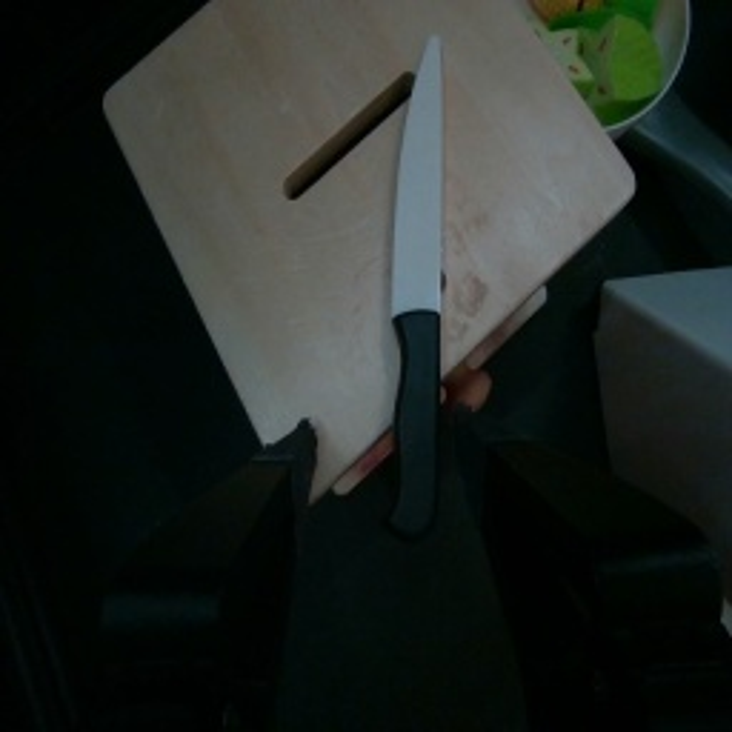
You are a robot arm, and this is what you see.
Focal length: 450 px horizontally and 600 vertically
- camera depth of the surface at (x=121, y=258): 0.296 m
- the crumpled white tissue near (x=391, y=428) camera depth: Not in the image
